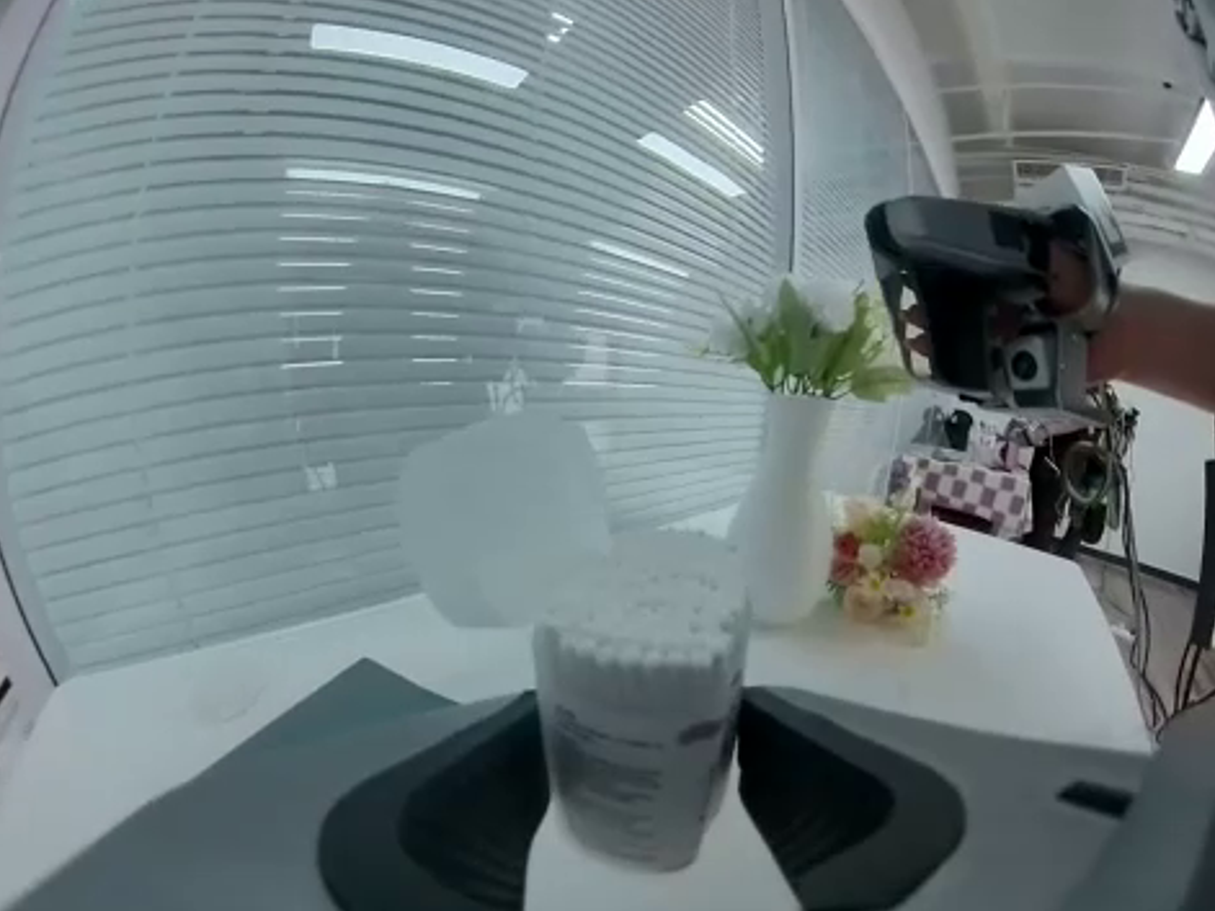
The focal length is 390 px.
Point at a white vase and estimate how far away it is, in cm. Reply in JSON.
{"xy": [782, 525], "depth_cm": 32.1}
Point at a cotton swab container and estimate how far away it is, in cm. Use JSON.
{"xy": [638, 649], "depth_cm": 6.6}
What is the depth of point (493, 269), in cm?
34.4
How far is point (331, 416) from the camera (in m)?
0.280
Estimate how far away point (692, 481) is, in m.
0.646
